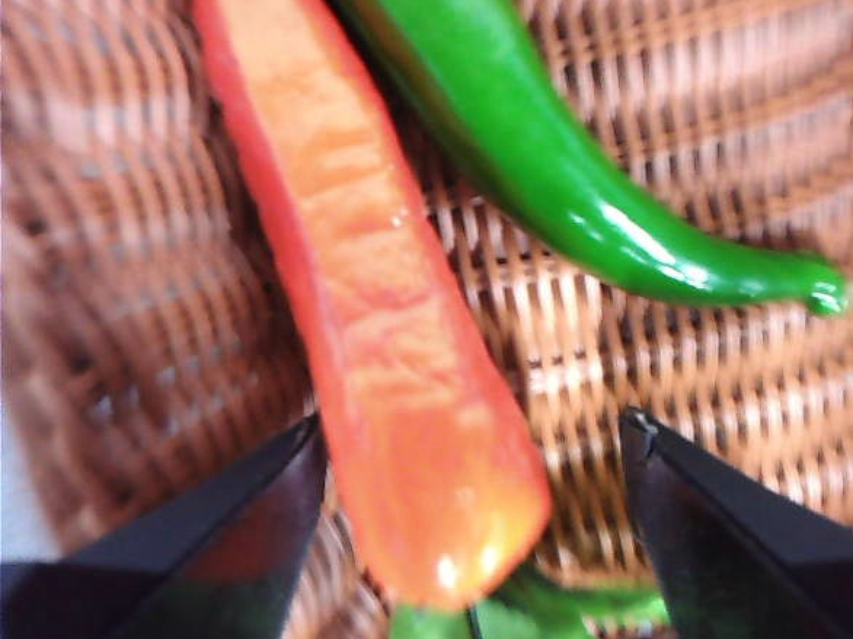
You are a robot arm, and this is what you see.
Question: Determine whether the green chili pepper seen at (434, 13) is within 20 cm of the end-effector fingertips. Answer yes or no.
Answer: Yes

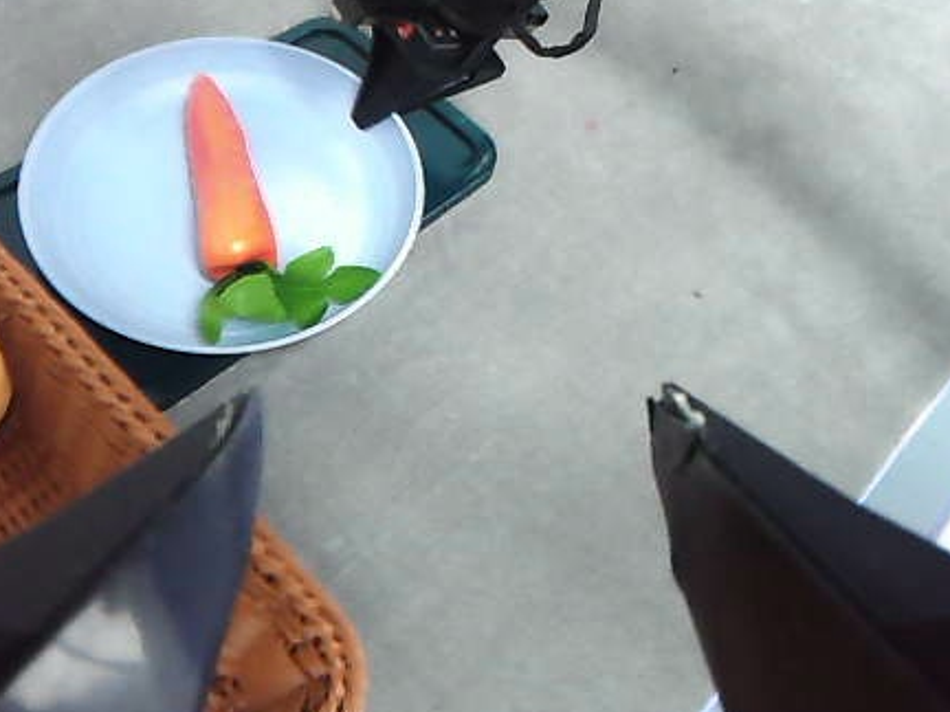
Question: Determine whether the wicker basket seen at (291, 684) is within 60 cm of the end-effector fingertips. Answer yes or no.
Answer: Yes

